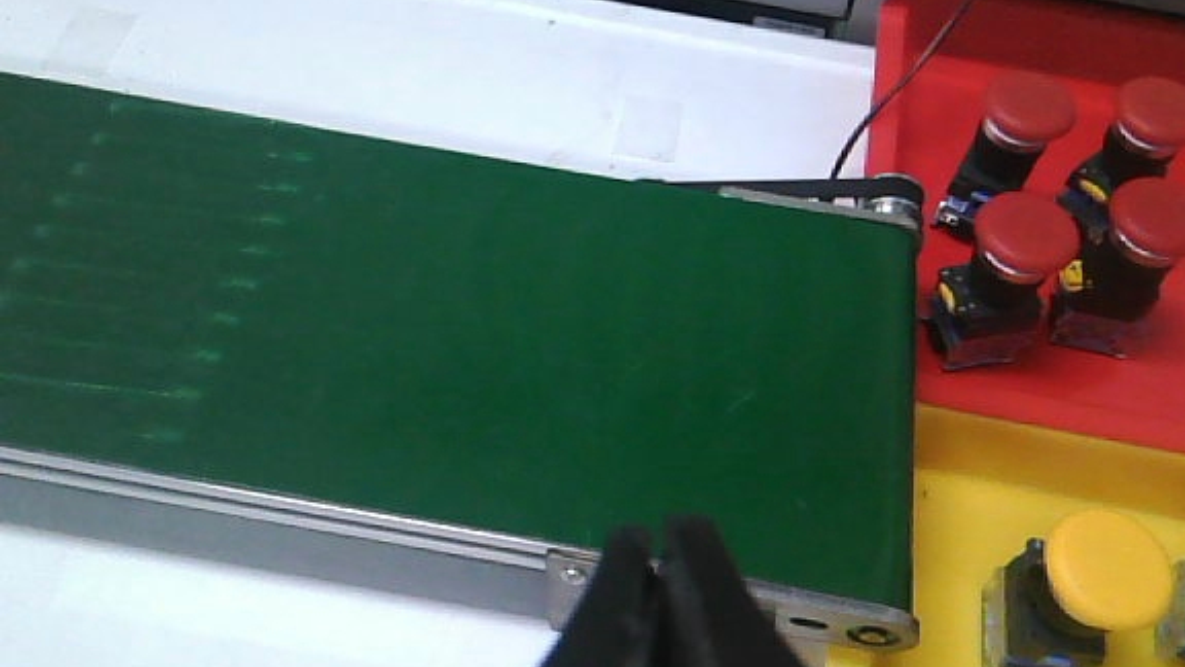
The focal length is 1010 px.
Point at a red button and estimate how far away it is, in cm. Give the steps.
Location: (1025, 235)
Edge pixels: (990, 200), (1058, 269)
Size in the image = sqrt((1058 - 990)**2 + (269 - 200)**2) = 97 px
Physical size ~ 3.6 cm
Depth = focal length * physical size / size in the image = 1010 * 3.6 / 97 = 37.5 cm
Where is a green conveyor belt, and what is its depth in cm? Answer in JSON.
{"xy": [254, 303], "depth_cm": 34.2}
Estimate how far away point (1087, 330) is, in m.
0.424
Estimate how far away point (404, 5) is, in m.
0.532
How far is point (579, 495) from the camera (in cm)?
31.3
